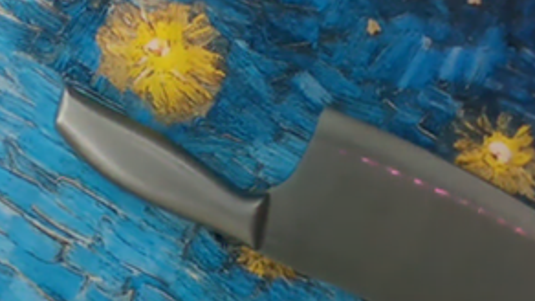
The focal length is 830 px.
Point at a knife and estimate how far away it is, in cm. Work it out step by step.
Location: (387, 224)
Opposite edges: (294, 269), (370, 126)
Size in pixels = sqrt((370 - 294)**2 + (269 - 126)**2) = 162 px
Actual size ~ 8.1 cm
Depth = focal length * actual size / size in pixels = 830 * 8.1 / 162 = 41.5 cm
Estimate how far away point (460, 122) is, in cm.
42.2
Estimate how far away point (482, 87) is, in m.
0.422
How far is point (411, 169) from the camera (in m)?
0.417
